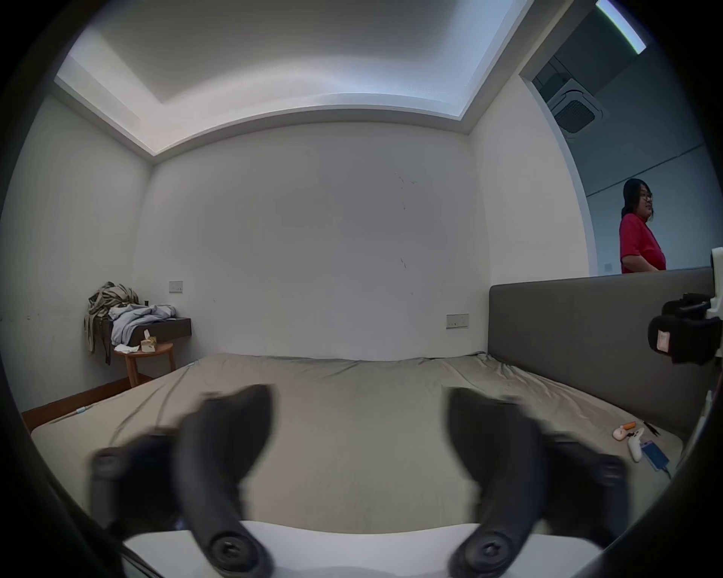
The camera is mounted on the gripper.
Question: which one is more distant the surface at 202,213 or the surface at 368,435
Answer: the surface at 202,213

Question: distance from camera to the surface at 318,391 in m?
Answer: about 0.89 meters

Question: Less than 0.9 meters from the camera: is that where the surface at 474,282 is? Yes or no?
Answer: no

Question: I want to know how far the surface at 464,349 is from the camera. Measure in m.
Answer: about 1.38 meters

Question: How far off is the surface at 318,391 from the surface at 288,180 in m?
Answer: about 1.39 meters

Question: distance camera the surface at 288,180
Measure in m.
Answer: about 1.37 meters

